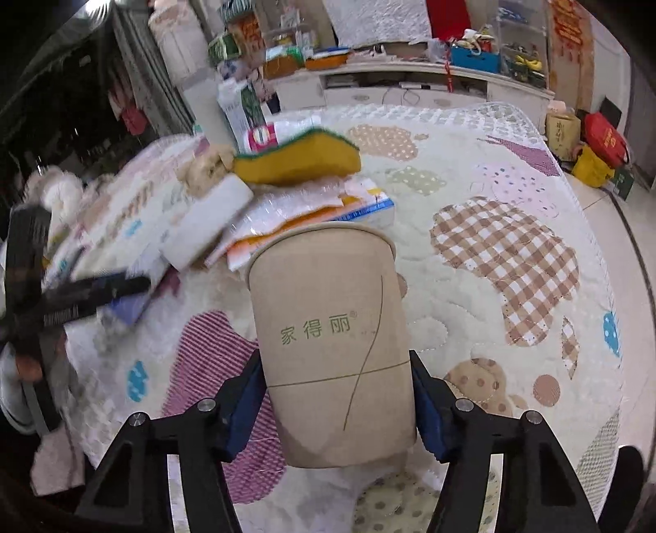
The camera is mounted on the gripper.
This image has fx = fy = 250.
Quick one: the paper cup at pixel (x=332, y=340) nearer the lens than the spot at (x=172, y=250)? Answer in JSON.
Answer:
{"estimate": true}
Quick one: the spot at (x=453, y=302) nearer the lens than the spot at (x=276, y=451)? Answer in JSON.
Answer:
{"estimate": false}
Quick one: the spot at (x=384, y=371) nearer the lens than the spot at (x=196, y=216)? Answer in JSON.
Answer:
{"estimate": true}
